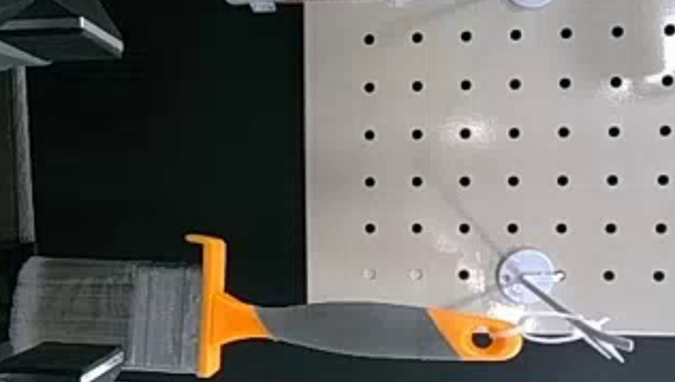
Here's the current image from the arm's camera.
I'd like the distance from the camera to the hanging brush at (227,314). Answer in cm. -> 22.1 centimetres
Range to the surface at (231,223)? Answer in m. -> 0.349 metres
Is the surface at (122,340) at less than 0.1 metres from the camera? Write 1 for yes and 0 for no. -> 0
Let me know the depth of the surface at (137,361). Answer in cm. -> 22.0 centimetres
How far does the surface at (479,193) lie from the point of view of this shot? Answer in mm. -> 302 millimetres
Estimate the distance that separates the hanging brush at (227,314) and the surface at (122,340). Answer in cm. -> 5.2 centimetres
